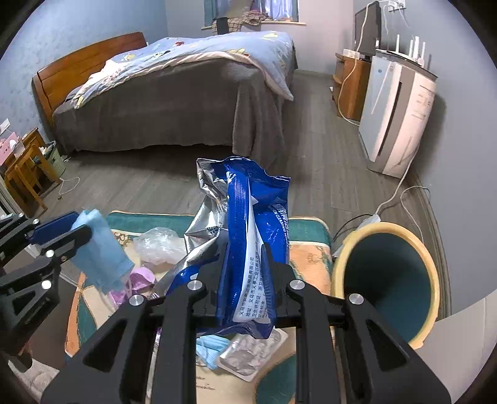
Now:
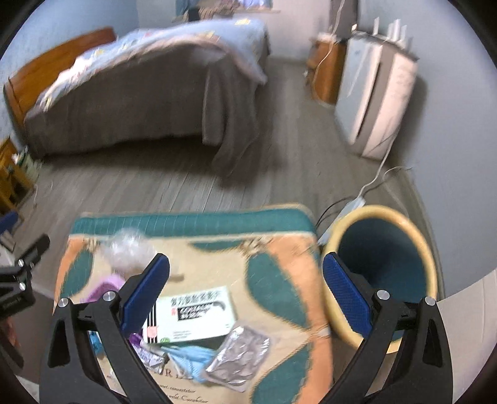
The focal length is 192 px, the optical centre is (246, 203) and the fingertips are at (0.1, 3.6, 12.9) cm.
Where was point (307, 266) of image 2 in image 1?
[320, 273]
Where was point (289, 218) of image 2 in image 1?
[308, 229]
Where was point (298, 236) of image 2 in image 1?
[313, 246]
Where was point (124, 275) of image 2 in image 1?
[153, 269]
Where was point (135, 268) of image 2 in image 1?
[166, 262]
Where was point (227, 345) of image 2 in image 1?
[242, 335]
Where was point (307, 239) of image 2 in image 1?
[322, 249]
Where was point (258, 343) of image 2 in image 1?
[269, 337]
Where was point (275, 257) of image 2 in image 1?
[292, 263]
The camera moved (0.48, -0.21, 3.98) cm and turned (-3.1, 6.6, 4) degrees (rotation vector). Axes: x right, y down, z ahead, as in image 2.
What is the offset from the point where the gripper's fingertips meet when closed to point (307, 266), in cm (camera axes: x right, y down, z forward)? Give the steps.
Same point in image 1: (320, 273)
Lens distortion: too large to triangulate
Depth ≈ 26.5 cm
Right of the camera ≈ 9.2 cm
Down from the camera ≈ 9.5 cm
Offset = (right, down, depth) - fingertips = (9.2, 9.5, 26.5) - (0.1, 3.6, 12.9) = (9.1, 5.9, 13.6) cm
Between the fingers? no
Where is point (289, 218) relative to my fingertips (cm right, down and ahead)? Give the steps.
Same point in image 1: (308, 229)
Lens distortion: small
Without the rotation = (308, 229) rotated by (3.1, -6.6, -4) degrees = (285, 214)
Shift in x = 285 - 289 = -4 px, too small to triangulate
Depth ≈ 31.9 cm
Right of the camera ≈ 7.4 cm
Down from the camera ≈ 2.5 cm
Offset = (right, down, depth) - fingertips = (7.4, 2.5, 31.9) - (0.1, 3.6, 12.9) = (7.3, -1.1, 19.0) cm
Between the fingers? no
